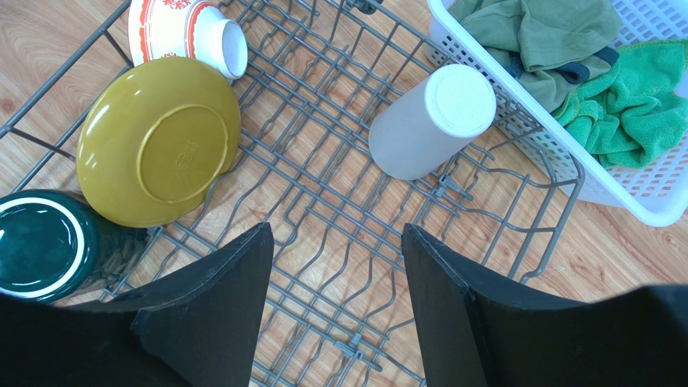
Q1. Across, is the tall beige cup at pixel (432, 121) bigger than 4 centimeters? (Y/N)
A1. Y

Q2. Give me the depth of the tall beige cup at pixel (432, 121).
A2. about 26.4 centimeters

